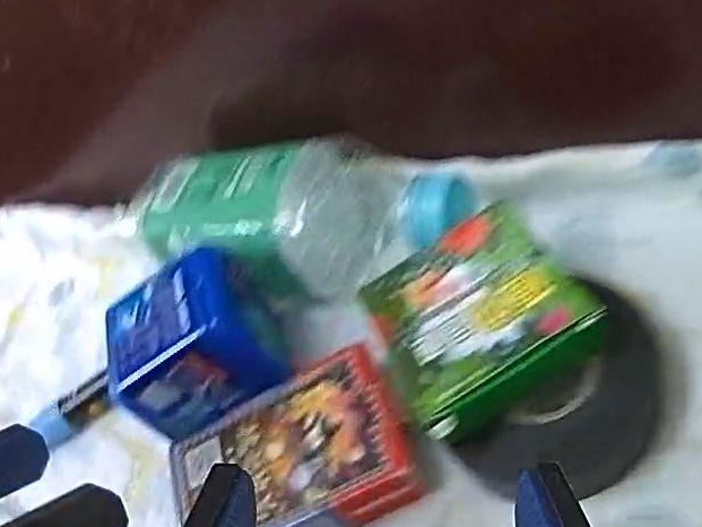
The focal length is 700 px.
Q1. Which side of the bottle at (319, 218), left or right in the image, would need padding to protect it from a sideways knock against the black tape roll?
(a) right (b) left
A1. a

Q2. Sharing only one half of the picture, right or left, which half would mostly show the black tape roll?
(a) left (b) right
A2. b

Q3. Is the horizontal gap from the blue carton at (193, 340) to the right edge bigger than half the image width?
(a) no (b) yes
A3. b

